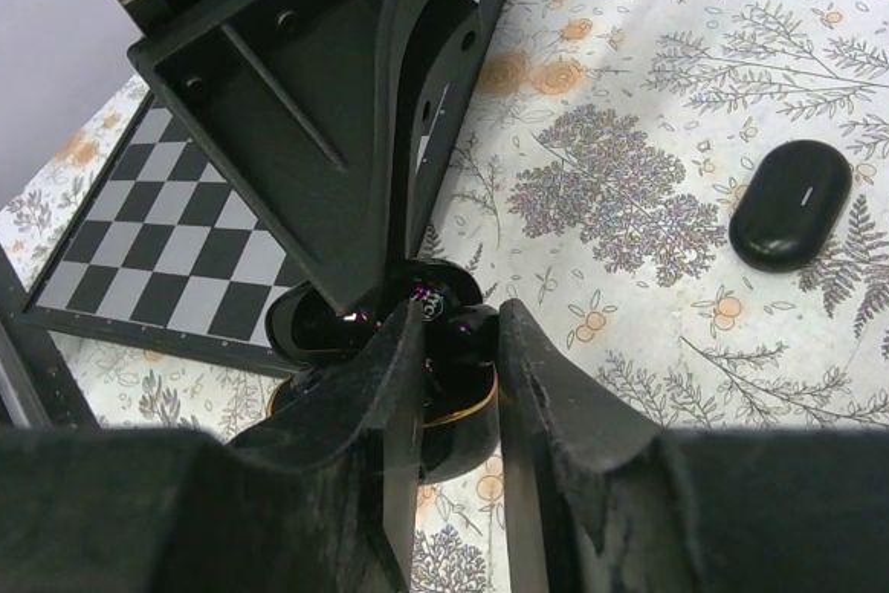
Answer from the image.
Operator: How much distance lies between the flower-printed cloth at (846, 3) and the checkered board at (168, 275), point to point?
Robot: About 17 in.
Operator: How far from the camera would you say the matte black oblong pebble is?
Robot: About 11 in.
